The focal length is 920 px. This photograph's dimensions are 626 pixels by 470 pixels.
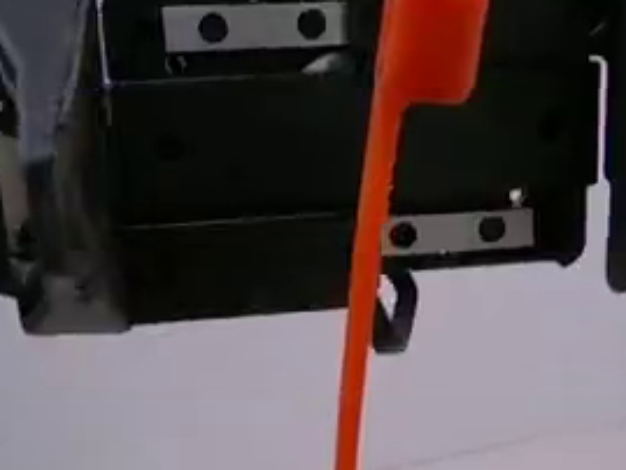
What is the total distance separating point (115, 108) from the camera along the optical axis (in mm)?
182

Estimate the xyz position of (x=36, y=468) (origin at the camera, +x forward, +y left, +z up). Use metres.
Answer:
(0.850, 0.261, -0.221)

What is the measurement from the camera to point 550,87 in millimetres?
192

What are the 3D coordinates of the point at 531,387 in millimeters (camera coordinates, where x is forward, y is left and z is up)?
(903, -220, -153)

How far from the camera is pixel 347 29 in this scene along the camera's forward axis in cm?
19.0

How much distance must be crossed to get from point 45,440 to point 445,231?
2.404ft

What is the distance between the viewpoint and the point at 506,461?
0.88m

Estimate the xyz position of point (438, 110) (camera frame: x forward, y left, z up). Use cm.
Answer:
(19.1, -2.6, 2.5)

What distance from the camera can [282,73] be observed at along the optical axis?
0.19 meters

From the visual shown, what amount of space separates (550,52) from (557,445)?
77.8 cm

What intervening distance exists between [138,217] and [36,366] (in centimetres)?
69.4

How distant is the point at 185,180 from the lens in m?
0.18

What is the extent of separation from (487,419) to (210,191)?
0.77 m

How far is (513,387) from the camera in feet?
2.95

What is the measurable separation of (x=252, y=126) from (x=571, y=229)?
74 millimetres

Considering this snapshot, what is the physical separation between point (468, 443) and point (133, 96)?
0.78m

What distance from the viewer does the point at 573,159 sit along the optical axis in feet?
0.65

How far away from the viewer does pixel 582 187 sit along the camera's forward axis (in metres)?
0.20
